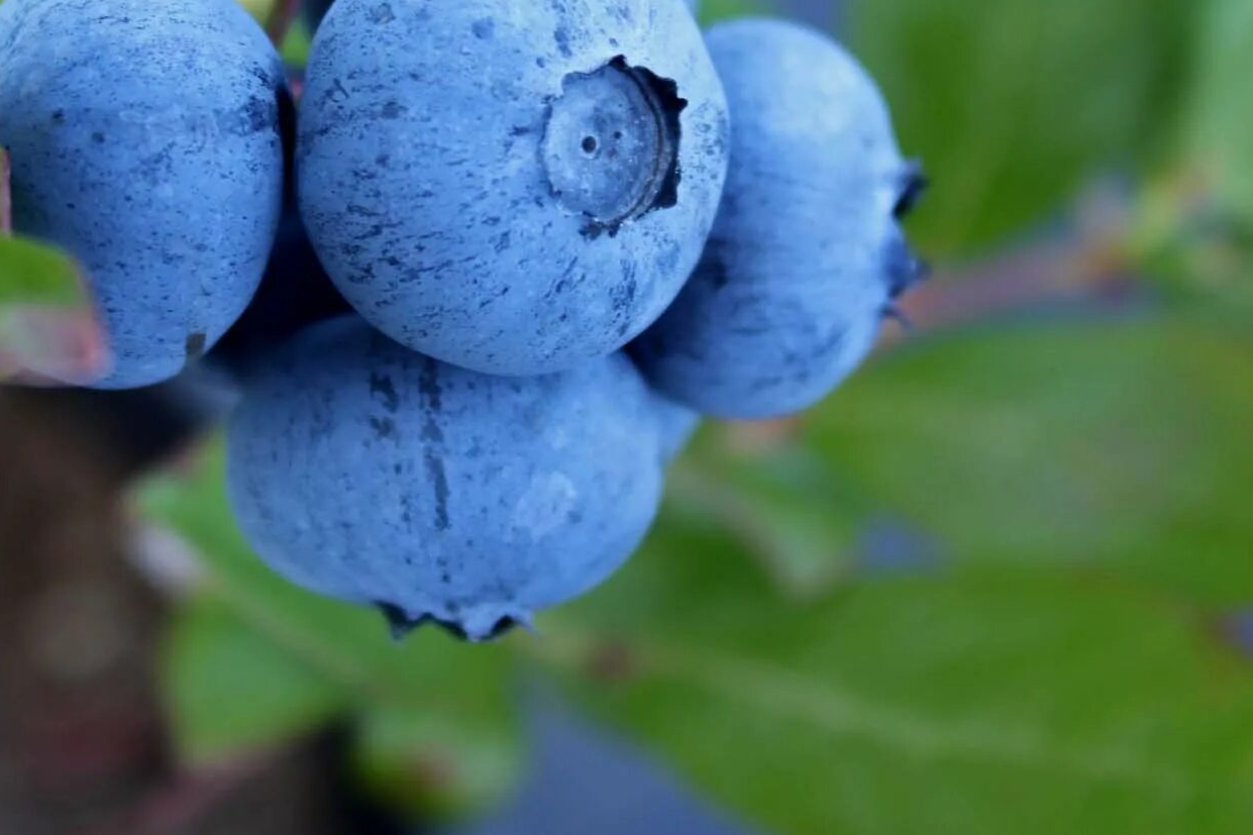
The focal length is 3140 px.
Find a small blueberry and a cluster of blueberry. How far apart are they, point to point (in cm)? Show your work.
Small blueberry: pixel (442, 478), depth ≈ 10.3 cm
Cluster of blueberry: pixel (417, 131), depth ≈ 9.7 cm
Gap in the image plane ≈ 1.2 cm
Depth gap = 10.3 − 9.7 = 0.6 cm
Straight-line distance = √(gap in the image plane² + depth gap²) = √(1.2² + 0.6²) = 1.3 cm
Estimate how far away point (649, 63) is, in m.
0.099
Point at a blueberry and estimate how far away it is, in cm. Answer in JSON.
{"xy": [511, 144], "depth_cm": 9.8}
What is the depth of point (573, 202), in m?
0.098
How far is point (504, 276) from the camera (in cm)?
9.7
